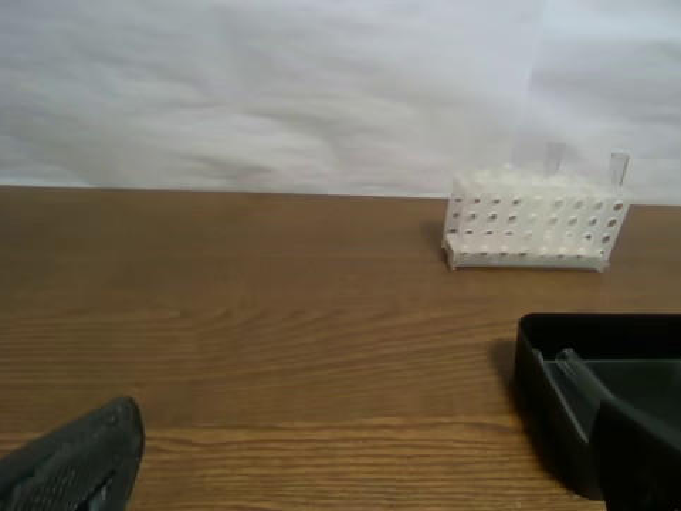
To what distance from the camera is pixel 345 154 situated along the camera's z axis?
2.000 feet

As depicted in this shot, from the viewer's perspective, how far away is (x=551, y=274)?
19.11 inches

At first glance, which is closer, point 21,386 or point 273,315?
point 21,386

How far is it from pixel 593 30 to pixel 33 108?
2.233ft

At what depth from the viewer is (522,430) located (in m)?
0.306

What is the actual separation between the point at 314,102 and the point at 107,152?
268mm

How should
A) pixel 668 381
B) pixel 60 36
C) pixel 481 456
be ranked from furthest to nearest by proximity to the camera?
pixel 60 36 > pixel 668 381 > pixel 481 456

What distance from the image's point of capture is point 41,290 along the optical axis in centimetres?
41.7

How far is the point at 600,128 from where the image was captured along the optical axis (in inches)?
23.95

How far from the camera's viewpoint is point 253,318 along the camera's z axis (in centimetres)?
39.7

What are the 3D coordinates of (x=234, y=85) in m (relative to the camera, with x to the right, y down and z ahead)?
(-0.126, -0.203, 0.557)

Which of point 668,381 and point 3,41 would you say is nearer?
point 668,381

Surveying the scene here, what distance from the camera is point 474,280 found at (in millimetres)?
466

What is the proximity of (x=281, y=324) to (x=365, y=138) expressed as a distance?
30.6 cm

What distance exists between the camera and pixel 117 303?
408 millimetres

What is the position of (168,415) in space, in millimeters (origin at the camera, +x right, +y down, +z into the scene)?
(-113, 105, 308)

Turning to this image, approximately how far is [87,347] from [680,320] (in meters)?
0.467

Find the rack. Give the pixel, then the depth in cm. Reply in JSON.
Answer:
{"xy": [534, 224], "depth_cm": 46.6}
